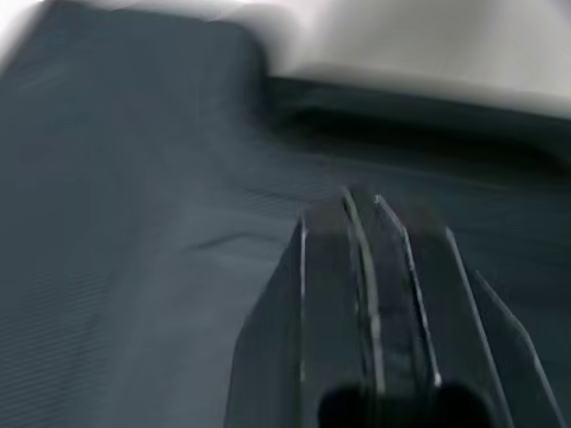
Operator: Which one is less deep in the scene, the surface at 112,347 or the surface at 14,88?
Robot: surface at 112,347
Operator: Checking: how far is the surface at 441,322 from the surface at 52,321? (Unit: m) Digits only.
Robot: 0.137
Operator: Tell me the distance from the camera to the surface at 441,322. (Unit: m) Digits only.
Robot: 0.062
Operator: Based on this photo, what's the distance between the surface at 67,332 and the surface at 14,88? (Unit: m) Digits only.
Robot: 0.119
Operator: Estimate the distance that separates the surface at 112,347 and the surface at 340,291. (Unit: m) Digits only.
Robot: 0.114
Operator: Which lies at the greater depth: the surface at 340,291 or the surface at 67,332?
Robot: surface at 67,332
